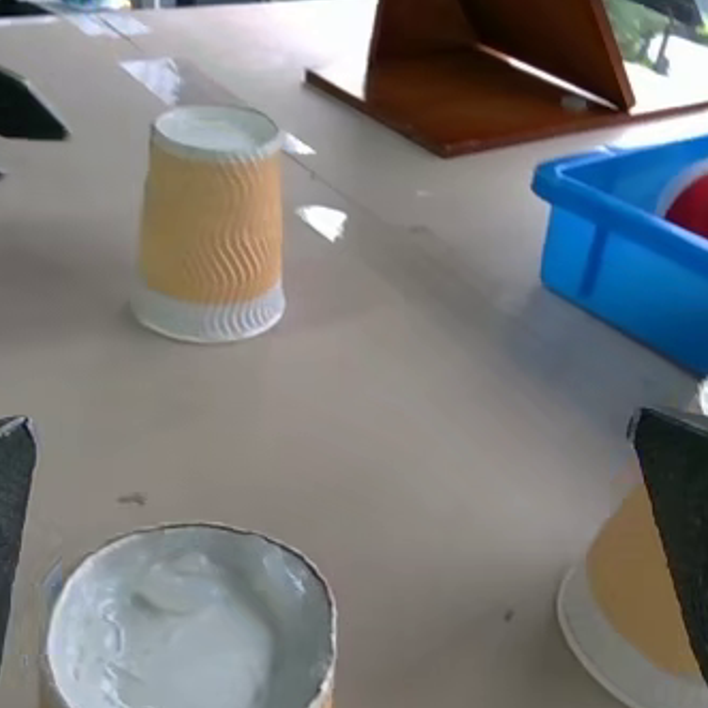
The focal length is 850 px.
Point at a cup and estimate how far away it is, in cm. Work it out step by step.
Position in the image: (212, 191)
Opposite edges: (208, 105), (208, 341)
Span in the image = 341 - 105 = 236 px
True span: about 10.0 cm
Depth = focal length * true span / span in the image = 850 * 10.0 / 236 = 36.0 cm
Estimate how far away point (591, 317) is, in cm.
41.4
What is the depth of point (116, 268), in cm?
41.0
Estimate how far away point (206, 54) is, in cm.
70.1
